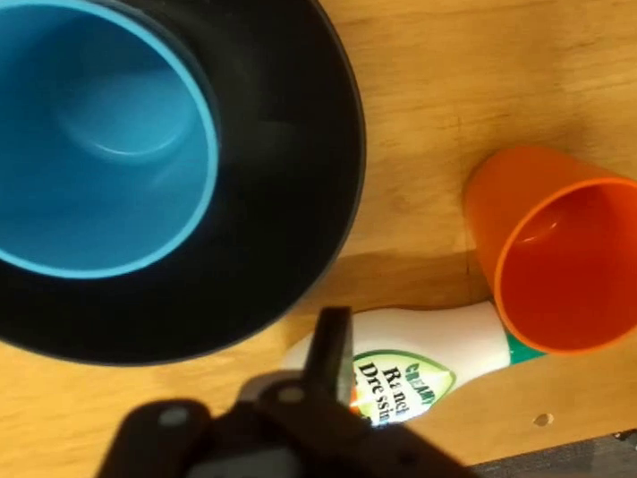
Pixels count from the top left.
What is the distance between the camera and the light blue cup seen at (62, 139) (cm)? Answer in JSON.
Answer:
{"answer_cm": 26.3}
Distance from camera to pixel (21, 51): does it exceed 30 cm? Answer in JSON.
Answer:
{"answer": false}
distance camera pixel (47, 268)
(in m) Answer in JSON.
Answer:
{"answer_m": 0.199}
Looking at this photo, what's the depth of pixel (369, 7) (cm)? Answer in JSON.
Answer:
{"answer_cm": 27.9}
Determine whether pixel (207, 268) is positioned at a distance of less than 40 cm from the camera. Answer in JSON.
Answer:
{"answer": true}
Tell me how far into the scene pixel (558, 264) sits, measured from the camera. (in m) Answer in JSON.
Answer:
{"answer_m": 0.305}
